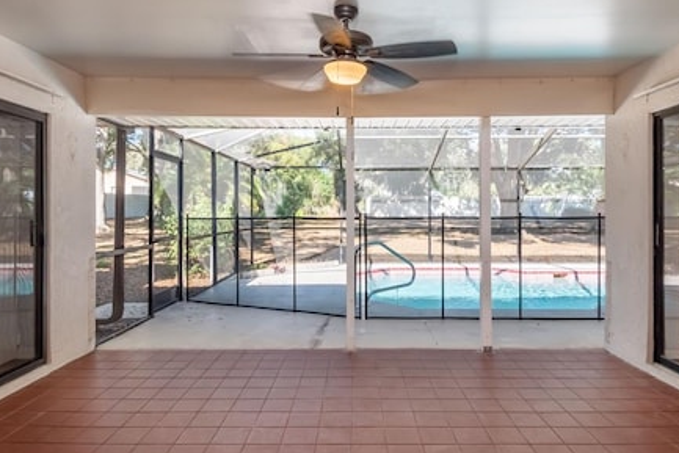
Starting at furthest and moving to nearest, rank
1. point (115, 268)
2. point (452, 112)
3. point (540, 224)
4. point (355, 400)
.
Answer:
point (540, 224) → point (115, 268) → point (452, 112) → point (355, 400)

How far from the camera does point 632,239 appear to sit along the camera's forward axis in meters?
3.87

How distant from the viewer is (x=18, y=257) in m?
3.58

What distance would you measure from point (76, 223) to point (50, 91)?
1.13 metres

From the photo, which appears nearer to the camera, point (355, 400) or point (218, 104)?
point (355, 400)

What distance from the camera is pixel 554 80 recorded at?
4089 millimetres

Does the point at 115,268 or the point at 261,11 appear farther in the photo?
the point at 115,268

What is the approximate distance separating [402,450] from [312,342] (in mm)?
2134

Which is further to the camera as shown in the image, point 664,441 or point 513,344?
point 513,344

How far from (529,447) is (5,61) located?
14.0ft

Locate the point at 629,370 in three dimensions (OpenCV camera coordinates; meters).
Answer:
(2.38, 1.17, 3.73)

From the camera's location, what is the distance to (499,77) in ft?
13.5

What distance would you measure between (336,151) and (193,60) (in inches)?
180

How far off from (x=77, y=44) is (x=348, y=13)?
2127 millimetres

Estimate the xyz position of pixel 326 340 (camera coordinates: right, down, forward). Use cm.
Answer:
(-12, 114, 465)

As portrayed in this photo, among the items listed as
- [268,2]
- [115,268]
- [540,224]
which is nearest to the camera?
[268,2]

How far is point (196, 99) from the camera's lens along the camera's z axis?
4.21 m

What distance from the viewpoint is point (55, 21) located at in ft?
9.59

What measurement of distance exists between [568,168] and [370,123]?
3548 mm

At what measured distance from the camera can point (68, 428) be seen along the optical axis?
9.44ft

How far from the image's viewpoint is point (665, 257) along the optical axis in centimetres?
363

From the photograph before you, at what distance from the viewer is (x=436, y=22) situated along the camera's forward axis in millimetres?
2847

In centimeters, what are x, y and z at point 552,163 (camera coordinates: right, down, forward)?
(324, -96, 678)
